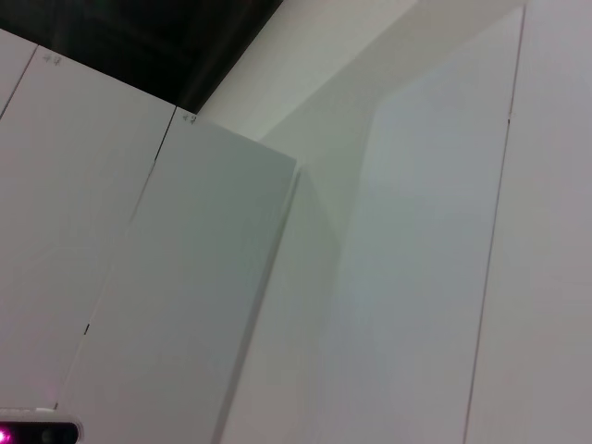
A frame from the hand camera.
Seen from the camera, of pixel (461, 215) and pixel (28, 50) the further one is pixel (28, 50).
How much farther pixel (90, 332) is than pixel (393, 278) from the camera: 0.40 m.
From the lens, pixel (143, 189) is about 1.40 m away.
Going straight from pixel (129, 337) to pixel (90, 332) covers 0.09 m.
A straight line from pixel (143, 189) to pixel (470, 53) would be 0.84 m long.
